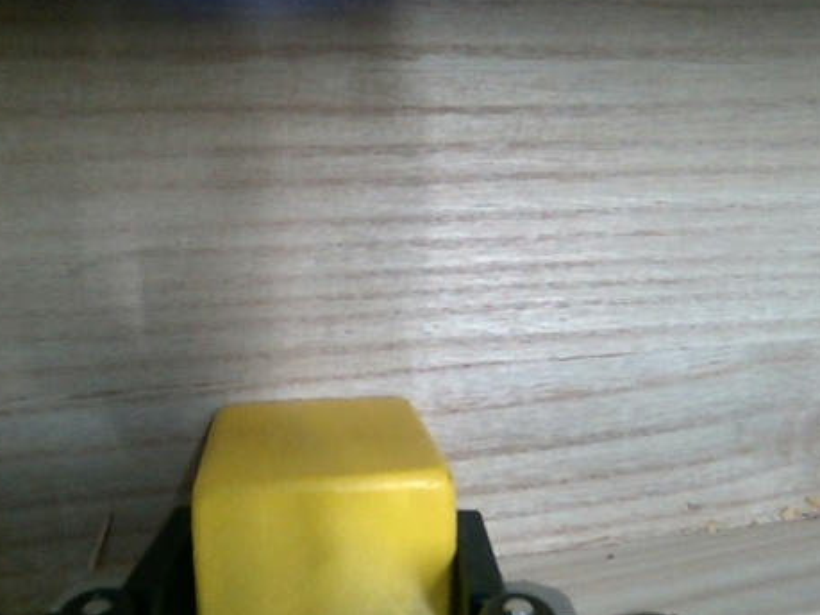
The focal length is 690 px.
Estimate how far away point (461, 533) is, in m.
0.140
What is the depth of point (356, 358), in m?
0.169
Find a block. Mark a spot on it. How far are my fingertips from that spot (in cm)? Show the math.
Where the fingertips would meet: at (332, 547), depth ≈ 16.4 cm
Block: at (324, 524), depth ≈ 12.6 cm
Forward = object depth − fingertip depth = 12.6 − 16.4 = -3.8 cm
Right of the fingertips ≈ 0.1 cm
Down from the fingertips ≈ -1.8 cm
Distance = √(forward² + right² + down²) = √((-3.8)² + 0.1² + (-1.8)²) = 4.2 cm
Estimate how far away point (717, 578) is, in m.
0.174
